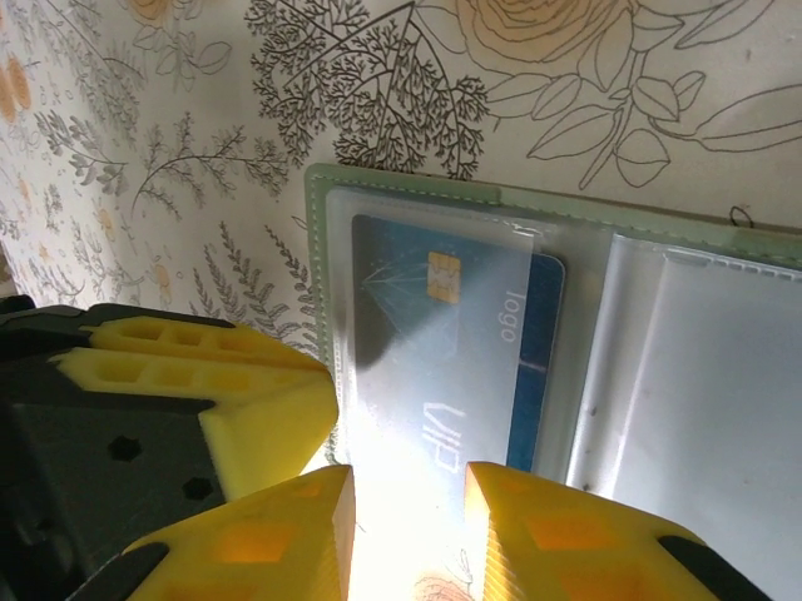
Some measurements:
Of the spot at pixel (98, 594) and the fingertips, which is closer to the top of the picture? the fingertips
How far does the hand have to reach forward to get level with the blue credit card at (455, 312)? approx. 3.2 centimetres
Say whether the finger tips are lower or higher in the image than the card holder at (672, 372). lower
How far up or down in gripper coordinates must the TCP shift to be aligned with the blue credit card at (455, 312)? up 2.1 centimetres
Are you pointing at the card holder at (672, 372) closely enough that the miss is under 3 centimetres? nope
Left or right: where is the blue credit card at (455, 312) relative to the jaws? right
